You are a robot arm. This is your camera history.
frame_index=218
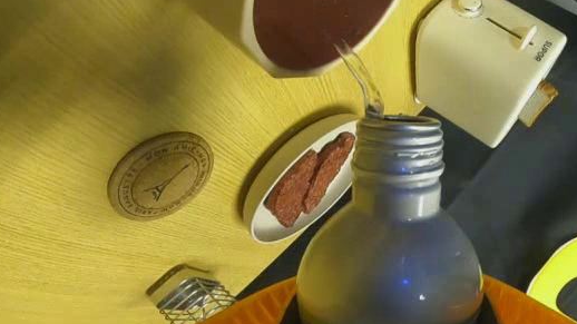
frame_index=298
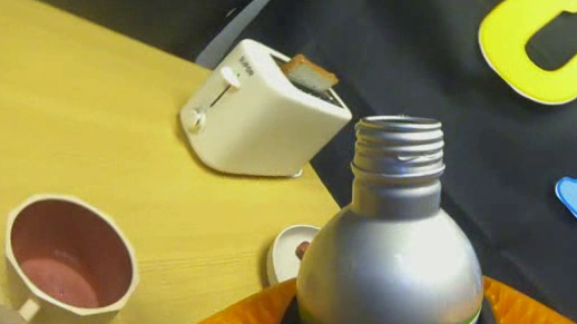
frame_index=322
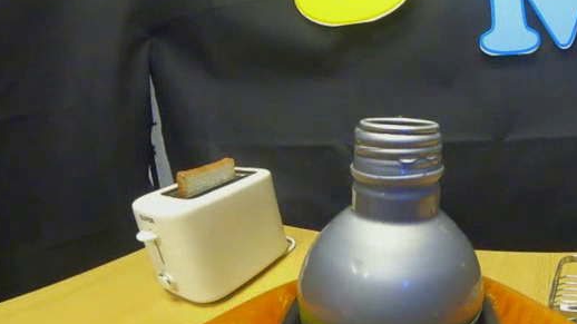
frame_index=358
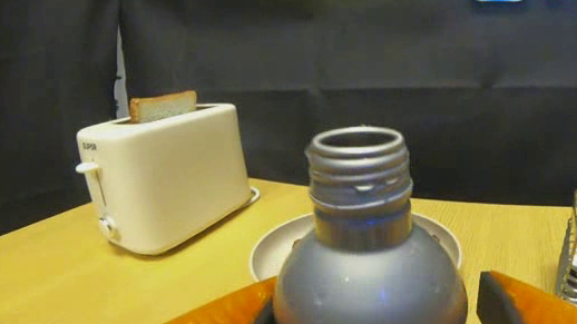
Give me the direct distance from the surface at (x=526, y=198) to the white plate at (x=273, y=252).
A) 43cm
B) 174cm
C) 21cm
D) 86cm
A) 43cm
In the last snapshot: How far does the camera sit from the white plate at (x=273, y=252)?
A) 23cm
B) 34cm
B) 34cm
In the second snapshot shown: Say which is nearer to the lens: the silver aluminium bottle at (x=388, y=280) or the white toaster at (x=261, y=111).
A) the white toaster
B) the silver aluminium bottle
B) the silver aluminium bottle
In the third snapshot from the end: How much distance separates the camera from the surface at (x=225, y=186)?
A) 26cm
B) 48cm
B) 48cm
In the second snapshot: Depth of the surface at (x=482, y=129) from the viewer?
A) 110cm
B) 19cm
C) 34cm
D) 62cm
D) 62cm
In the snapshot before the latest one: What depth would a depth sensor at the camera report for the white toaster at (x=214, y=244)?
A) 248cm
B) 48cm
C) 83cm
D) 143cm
B) 48cm
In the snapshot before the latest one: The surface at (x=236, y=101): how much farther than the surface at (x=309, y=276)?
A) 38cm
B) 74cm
B) 74cm
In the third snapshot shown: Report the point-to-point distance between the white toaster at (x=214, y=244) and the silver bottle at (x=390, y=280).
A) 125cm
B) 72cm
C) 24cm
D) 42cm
D) 42cm
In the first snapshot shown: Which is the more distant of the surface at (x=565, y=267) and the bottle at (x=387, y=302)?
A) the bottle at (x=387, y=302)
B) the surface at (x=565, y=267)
B) the surface at (x=565, y=267)
